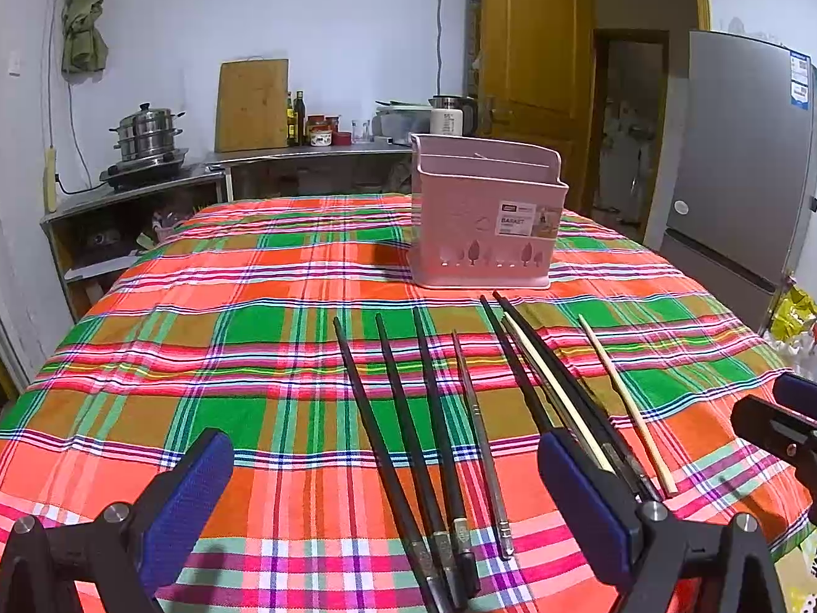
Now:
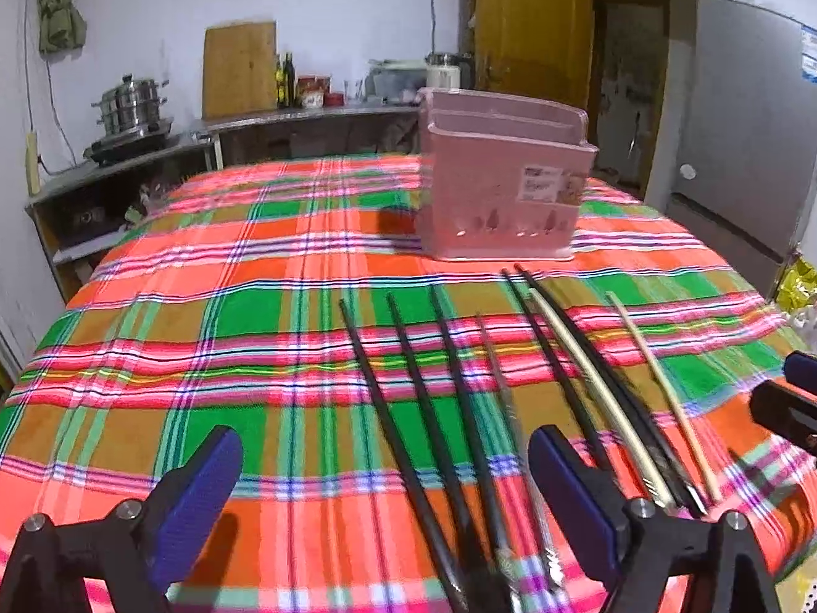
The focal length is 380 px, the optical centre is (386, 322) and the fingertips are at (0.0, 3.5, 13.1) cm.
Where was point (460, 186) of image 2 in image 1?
[445, 221]
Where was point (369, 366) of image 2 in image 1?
[356, 371]
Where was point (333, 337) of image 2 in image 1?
[326, 347]
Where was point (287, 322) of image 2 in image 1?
[288, 334]
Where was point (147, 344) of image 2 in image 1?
[164, 346]
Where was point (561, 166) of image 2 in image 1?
[535, 202]
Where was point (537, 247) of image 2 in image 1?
[515, 276]
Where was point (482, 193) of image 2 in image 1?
[464, 228]
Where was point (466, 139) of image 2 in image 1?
[450, 179]
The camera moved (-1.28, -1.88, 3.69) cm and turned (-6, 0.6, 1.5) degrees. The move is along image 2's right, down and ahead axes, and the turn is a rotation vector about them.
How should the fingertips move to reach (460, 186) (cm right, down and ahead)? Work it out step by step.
Same point in image 1: (445, 221)
Lens distortion: too large to triangulate
Estimated depth ≈ 28.4 cm
Right of the camera ≈ 5.8 cm
Down from the camera ≈ -10.8 cm
From the fingertips = (right, down, depth) - fingertips = (5.8, -10.8, 28.4) - (0.0, 3.5, 13.1) = (5.8, -14.3, 15.3) cm
Between the fingers? no
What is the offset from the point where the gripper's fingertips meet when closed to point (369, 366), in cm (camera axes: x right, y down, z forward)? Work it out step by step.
Same point in image 1: (356, 371)
Lens distortion: small
Corrected for the turn = (356, 371) rotated by (6, -0.6, -1.5) degrees = (353, 332)
Disparity in y = 332 - 366 = -34 px
Pixels from centre = 332 - 322 = 10 px
Depth = (focal length · move down - pixels from centre · move ahead) / disparity = (380 · (-1.88) - 10 · 3.69) / (-34) = (-714.4 - 36.9) / (-34) = -751.3 / (-34) = 22.1 cm
Right of the camera = (x - centre x) · depth / focal length = (369 - 386) · 22.1 / 380 = -1.0 cm
Down from the camera = (y - centre y) · depth / focal length = (366 - 322) · 22.1 / 380 = 2.6 cm
From the fingertips = (right, down, depth) - fingertips = (-1.0, 2.6, 22.1) - (0.0, 3.5, 13.1) = (-1.0, -0.9, 9.0) cm
Between the fingers? no
